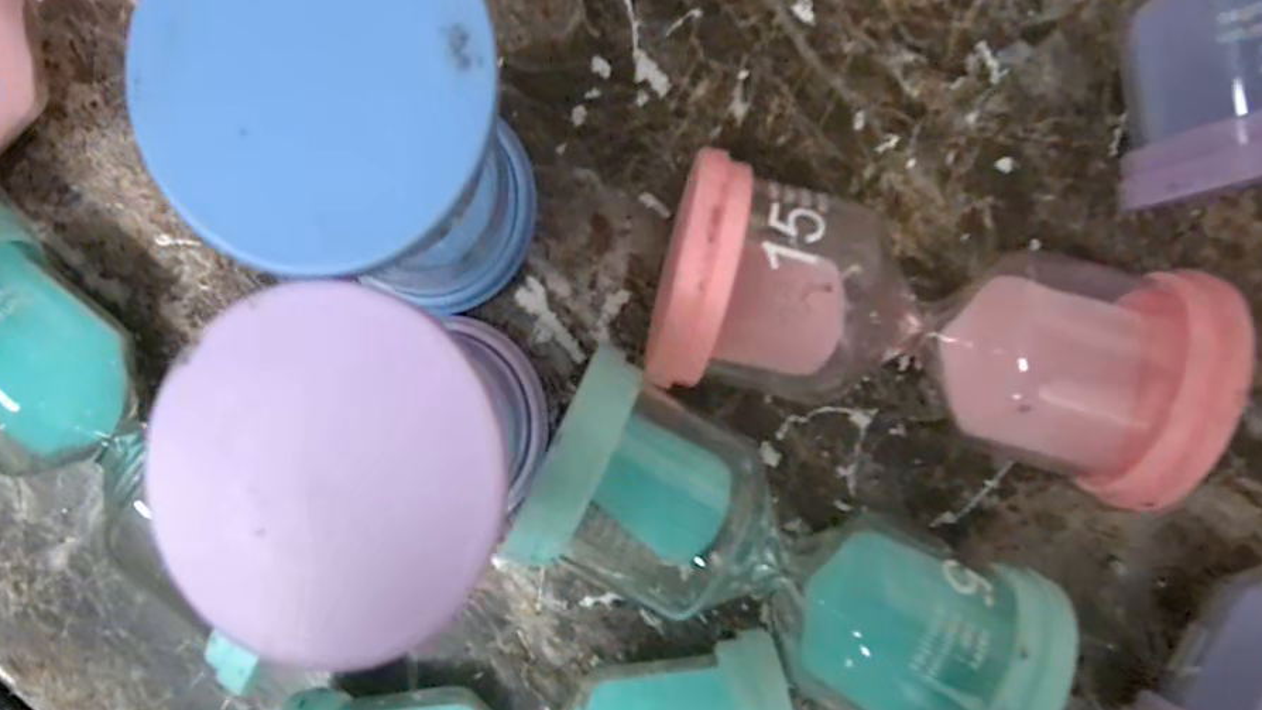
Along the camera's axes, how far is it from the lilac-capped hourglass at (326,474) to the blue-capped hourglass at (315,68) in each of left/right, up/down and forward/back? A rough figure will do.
Left 0.00 m, up 0.04 m, back 0.00 m
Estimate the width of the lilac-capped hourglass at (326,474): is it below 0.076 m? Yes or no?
Yes
